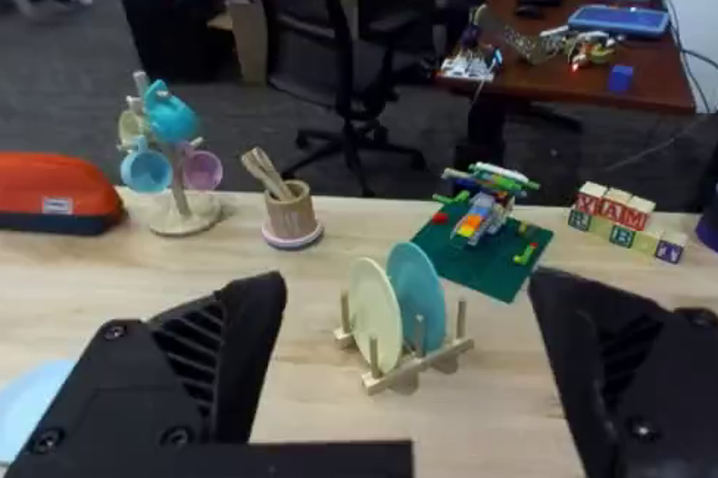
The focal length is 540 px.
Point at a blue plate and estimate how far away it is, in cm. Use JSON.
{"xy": [412, 272], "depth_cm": 54.1}
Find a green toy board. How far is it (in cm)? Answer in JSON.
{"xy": [480, 268], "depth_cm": 67.8}
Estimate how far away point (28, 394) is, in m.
0.52
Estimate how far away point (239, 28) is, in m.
3.14
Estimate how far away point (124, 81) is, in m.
3.37
